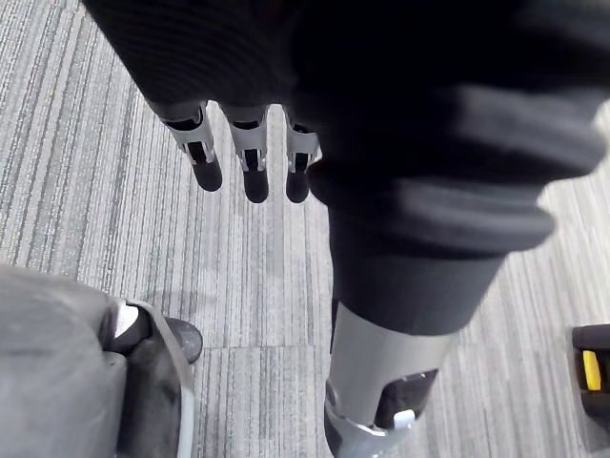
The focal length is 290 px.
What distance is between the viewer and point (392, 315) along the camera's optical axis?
0.070 meters

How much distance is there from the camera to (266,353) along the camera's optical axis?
438 mm

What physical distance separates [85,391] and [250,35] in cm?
11.4

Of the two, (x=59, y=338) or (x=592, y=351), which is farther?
(x=592, y=351)

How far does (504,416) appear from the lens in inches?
26.34

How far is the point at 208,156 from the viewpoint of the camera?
5.83 inches

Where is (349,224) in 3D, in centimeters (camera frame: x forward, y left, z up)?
(6.5, -0.8, 0.3)

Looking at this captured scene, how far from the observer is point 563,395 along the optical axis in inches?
32.32

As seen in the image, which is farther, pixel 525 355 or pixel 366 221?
pixel 525 355

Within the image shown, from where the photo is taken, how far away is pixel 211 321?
0.413 m

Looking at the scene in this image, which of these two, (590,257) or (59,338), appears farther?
(590,257)

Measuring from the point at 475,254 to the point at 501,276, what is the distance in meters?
0.867

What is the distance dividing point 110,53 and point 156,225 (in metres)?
0.273

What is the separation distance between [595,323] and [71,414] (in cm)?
144.0

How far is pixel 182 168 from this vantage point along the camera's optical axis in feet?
1.453

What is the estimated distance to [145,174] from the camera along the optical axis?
1.369 feet

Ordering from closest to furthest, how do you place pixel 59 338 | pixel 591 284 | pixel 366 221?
pixel 366 221 < pixel 59 338 < pixel 591 284

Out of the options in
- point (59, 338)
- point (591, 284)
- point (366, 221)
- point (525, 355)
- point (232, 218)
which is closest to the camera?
point (366, 221)

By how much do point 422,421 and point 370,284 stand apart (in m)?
0.615

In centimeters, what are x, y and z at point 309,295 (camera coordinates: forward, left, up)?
(49.2, 0.5, -9.7)

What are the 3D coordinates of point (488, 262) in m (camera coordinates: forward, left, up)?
(0.064, -0.039, -0.005)

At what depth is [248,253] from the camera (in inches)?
18.09

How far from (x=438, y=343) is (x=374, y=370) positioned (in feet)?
0.062
